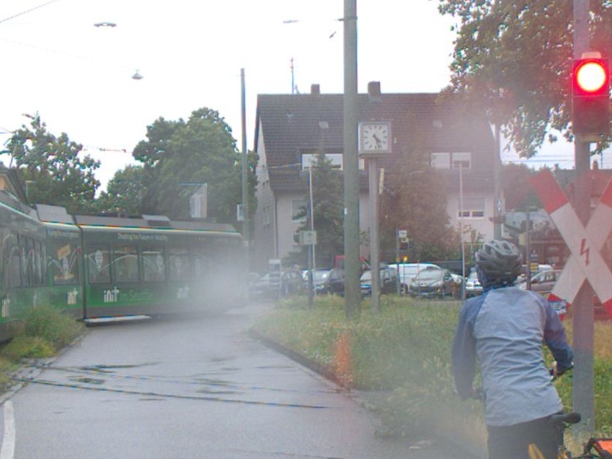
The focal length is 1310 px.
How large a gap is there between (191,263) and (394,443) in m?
34.4

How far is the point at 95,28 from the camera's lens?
2395 centimetres

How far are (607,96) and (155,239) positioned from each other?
15.1 metres

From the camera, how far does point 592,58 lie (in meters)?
34.0

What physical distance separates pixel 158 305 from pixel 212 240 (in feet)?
15.1

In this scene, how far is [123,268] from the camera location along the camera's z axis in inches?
1628

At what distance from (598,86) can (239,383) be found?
22.9 m

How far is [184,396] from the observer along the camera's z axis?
16315 mm

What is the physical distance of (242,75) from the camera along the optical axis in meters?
70.4

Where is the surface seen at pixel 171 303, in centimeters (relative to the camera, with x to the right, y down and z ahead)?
(-457, 241, 4446)

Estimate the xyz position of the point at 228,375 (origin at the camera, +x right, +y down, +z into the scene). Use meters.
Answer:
(-1.14, 2.06, 19.30)

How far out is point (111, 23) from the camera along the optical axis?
24.0 meters

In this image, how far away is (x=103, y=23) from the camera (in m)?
24.0

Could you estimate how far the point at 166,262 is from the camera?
44284 millimetres

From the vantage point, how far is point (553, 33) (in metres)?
36.0

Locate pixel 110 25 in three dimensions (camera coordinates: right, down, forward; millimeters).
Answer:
(-3568, -3560, 23929)
